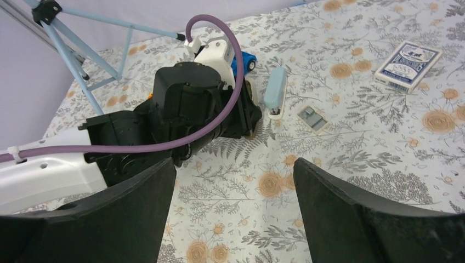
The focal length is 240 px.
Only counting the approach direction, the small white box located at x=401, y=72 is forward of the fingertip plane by 0.258 m.
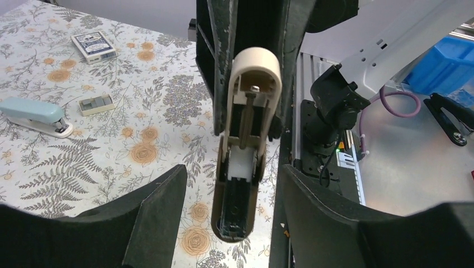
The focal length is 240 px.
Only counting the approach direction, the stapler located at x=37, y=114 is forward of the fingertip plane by 0.177 m.
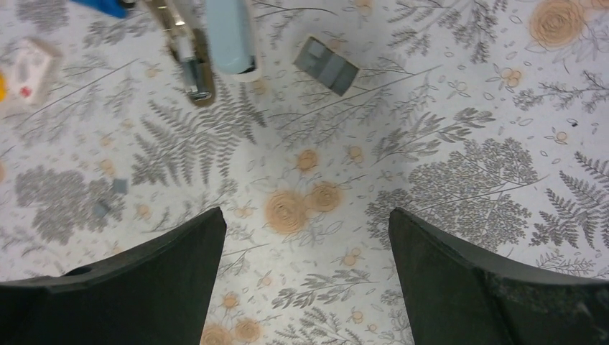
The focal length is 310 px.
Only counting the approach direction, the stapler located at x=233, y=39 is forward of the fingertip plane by 0.145 m.
